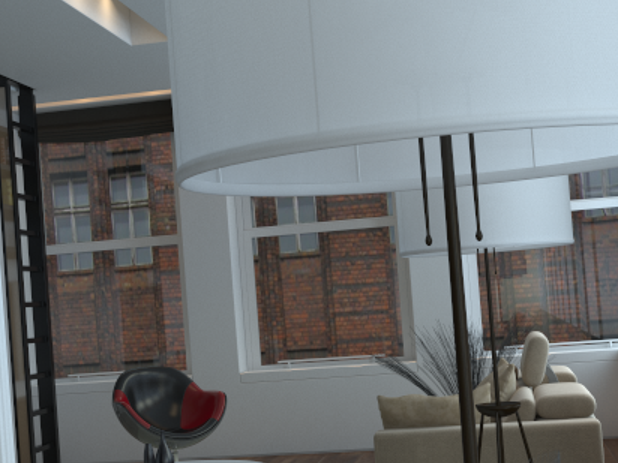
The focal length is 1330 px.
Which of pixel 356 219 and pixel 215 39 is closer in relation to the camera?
pixel 215 39

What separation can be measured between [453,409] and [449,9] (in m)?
4.84

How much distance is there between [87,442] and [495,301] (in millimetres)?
3526

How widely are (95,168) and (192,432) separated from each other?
3.22 m

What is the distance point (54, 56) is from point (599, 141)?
24.2 feet

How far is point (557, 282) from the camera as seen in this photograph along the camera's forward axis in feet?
35.1

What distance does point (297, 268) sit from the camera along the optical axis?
1102 centimetres

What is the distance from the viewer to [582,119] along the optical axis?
54.8 inches

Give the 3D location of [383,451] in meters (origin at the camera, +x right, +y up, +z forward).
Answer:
(0.33, -1.00, 6.03)

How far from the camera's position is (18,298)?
953 centimetres

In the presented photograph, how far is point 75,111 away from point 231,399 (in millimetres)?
2798

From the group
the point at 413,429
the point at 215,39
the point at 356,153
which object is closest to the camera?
the point at 215,39

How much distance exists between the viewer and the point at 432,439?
5996mm

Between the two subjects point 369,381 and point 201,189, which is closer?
point 201,189

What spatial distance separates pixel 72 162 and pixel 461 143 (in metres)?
9.59

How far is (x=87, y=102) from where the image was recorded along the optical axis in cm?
1100

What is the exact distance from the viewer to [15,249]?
9546 millimetres

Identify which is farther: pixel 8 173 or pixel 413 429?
pixel 8 173

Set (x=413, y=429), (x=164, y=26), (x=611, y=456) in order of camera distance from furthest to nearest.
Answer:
(x=611, y=456)
(x=164, y=26)
(x=413, y=429)

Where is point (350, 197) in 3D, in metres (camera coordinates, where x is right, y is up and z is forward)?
(0.34, 0.28, 11.02)

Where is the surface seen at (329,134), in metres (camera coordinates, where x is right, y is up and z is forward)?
(0.02, 0.10, 1.41)

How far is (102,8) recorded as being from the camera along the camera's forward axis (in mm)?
8231

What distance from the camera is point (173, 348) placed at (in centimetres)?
1114
